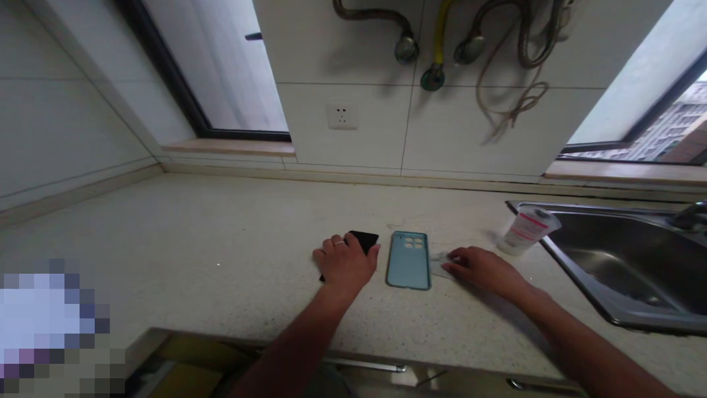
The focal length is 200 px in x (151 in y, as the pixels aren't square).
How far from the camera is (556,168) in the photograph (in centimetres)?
59.5

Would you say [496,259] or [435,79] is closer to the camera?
[496,259]

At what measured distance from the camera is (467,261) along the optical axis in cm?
33.8

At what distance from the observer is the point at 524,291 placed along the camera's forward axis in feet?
0.825

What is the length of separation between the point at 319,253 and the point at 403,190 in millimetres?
434

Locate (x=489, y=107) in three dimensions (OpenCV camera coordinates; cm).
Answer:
(35.2, -31.5, 49.9)

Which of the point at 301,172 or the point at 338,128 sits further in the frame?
the point at 301,172

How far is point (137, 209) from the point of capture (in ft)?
2.233

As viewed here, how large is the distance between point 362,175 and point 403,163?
0.502ft

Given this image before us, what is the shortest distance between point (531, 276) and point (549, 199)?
1.491ft

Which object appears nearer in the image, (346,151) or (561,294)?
(561,294)

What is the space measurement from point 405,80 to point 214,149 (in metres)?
0.715

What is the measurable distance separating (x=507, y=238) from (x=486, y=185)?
0.345 m

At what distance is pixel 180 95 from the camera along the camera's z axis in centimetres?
84.9

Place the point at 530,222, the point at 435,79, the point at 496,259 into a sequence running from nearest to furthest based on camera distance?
1. the point at 496,259
2. the point at 530,222
3. the point at 435,79

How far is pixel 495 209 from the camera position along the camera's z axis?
55.5cm

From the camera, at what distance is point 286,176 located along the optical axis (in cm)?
80.6

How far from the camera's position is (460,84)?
48.5 cm

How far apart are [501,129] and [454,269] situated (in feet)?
1.701

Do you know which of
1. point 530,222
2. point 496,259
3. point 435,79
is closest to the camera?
point 496,259

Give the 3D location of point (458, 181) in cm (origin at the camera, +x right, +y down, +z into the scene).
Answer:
(36.1, -8.1, 66.6)

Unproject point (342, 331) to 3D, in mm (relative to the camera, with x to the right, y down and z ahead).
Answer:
(-16, 254, 293)

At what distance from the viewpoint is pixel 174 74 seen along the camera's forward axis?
0.815 metres
